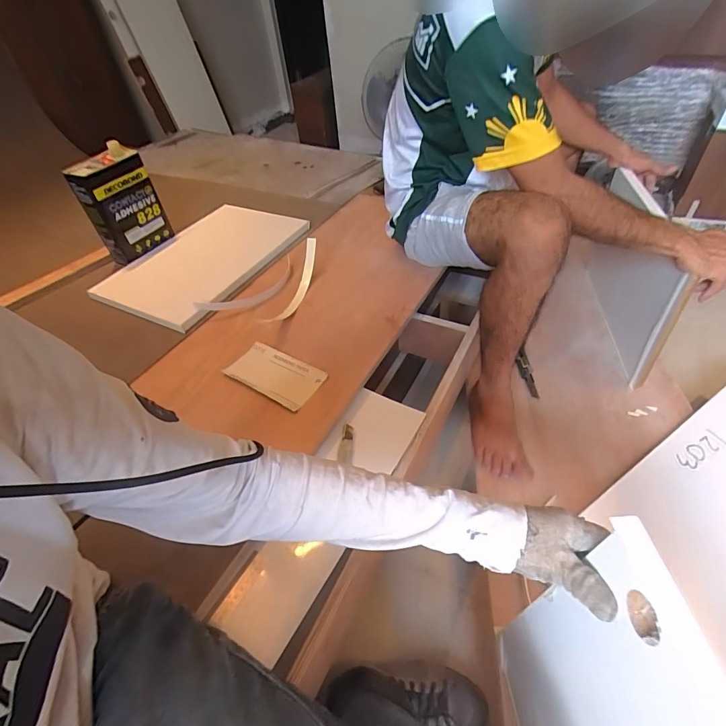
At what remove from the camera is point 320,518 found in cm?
37.6

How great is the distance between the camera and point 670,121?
1.55 metres

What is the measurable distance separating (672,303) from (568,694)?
27.40 inches

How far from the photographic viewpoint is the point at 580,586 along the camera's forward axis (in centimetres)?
33.7

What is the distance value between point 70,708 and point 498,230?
701 mm

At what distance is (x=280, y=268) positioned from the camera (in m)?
1.02

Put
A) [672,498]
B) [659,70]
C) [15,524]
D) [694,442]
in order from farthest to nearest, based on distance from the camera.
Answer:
[659,70], [694,442], [672,498], [15,524]

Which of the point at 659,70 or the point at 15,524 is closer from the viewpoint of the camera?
the point at 15,524

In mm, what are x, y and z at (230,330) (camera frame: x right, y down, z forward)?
(-294, -73, 882)

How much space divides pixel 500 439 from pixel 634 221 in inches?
17.90

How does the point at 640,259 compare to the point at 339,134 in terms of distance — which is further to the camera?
the point at 339,134

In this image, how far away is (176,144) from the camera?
1892mm

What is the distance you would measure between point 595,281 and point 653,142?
2.918 feet

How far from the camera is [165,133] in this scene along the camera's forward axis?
1943 mm

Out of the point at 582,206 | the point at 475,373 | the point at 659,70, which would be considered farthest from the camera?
the point at 659,70

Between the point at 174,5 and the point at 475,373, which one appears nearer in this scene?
the point at 475,373

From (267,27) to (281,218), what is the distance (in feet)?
4.25

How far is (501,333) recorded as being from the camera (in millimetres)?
686

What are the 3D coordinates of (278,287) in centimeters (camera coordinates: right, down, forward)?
(-21.2, -19.0, 99.6)

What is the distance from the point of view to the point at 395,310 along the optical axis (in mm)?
879

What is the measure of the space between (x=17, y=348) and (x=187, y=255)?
3.779 feet

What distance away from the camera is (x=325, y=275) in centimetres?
105.0

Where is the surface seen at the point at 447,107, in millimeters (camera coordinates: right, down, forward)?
(143, -434, 674)
